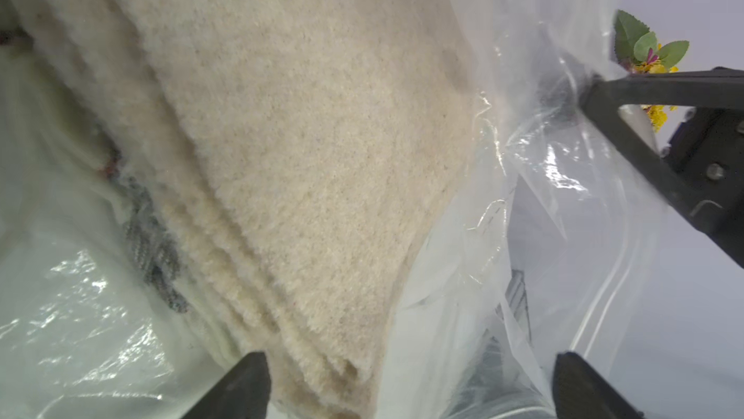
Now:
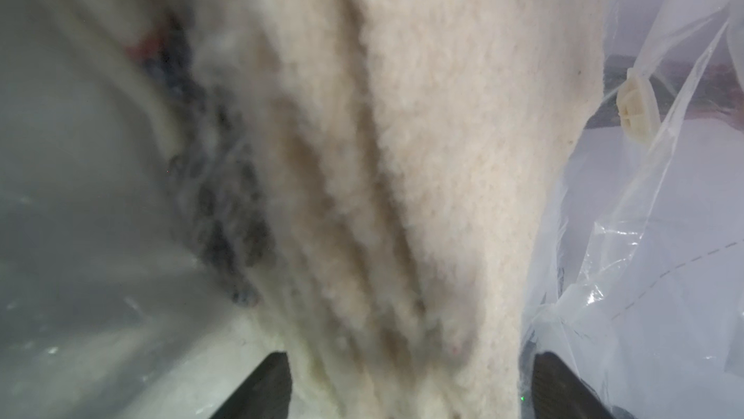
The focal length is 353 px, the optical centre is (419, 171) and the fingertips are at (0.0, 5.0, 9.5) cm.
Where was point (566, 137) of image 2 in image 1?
[441, 165]
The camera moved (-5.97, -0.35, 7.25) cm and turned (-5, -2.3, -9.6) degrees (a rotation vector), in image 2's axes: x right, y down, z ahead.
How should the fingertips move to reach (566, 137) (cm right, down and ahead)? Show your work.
In image 1: (441, 165)
Lens distortion: small
With the camera's turn undone = (441, 165) rotated by (5, 2.3, 9.6) degrees = (459, 139)
Shift in x = 459 - 566 = -107 px
Pixels from centre = 459 - 419 = 40 px
Depth = (focal length × move right - pixels from centre × move ahead) / shift = (353 × (-5.97) - 40 × 7.25) / (-107) = (-2107.41 - 290) / (-107) = -2397.41 / (-107) = 22.4 cm
Right of the camera ≈ 9.4 cm
Down from the camera ≈ -2.0 cm
From the fingertips = (right, down, depth) - fingertips = (9.4, -2.0, 22.4) - (0.0, 5.0, 9.5) = (9.4, -7.0, 12.9) cm
Between the fingers? no
